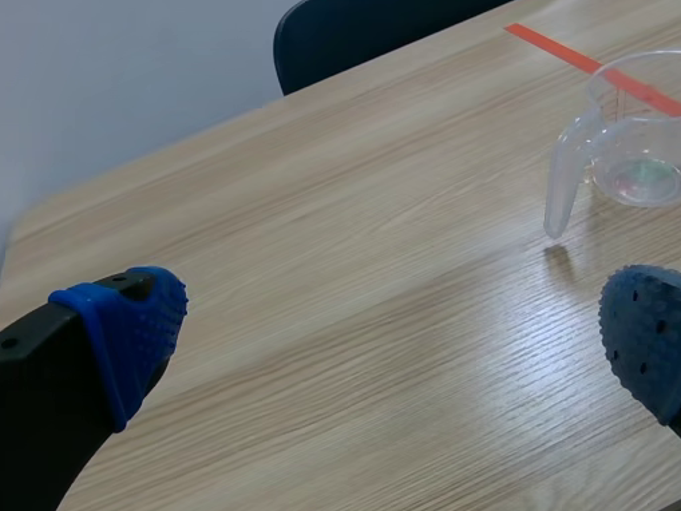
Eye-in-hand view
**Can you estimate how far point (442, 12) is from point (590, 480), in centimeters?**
64.4

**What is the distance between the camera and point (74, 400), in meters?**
0.082

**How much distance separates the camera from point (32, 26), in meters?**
0.662

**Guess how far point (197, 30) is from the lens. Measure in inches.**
34.5

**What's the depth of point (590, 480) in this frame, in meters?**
0.280

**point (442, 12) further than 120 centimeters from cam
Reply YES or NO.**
NO

